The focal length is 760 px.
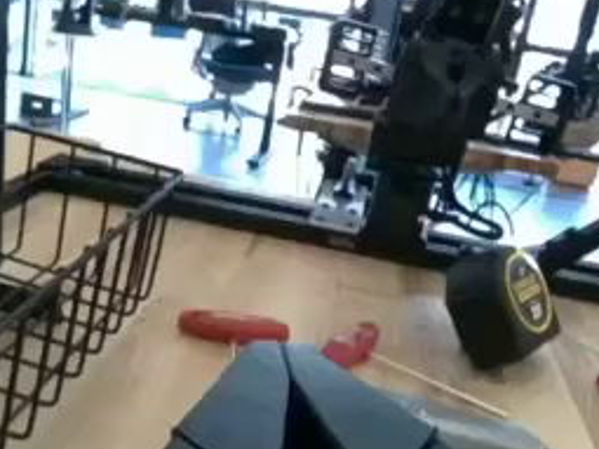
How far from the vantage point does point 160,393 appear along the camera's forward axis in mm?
389

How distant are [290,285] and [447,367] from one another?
129 mm

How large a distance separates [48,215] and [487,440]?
0.372 meters

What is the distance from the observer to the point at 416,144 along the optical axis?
27.60 inches

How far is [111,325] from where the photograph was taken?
1.461 feet

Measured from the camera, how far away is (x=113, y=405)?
0.372 m

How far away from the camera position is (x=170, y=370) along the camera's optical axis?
1.352ft

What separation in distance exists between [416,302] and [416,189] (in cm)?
17.1

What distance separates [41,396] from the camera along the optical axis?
367 millimetres

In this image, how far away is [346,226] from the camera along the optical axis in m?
0.666

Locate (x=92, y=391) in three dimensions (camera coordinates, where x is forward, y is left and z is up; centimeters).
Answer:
(37.9, 10.7, -8.6)

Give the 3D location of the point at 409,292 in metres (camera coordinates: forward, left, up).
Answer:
(0.572, -0.079, -0.051)

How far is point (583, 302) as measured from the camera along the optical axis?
2.078 feet

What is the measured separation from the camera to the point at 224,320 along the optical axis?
45.9 cm

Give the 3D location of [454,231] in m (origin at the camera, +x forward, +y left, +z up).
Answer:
(0.714, -0.138, -0.007)

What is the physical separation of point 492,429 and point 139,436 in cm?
18.7

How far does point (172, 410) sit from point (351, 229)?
31.2 cm
